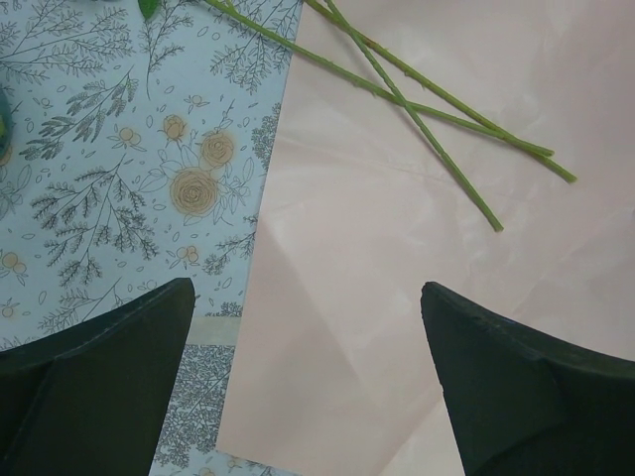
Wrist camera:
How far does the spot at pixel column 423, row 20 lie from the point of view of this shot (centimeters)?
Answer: 33.7cm
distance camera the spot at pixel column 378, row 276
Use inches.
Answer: 13.4in
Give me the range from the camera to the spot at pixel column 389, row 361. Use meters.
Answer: 0.345m
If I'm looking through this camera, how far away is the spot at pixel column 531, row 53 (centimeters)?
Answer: 34.7cm
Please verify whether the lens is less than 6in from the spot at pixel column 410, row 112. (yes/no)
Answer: no
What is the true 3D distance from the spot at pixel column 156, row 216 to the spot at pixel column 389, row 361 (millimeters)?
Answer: 236mm
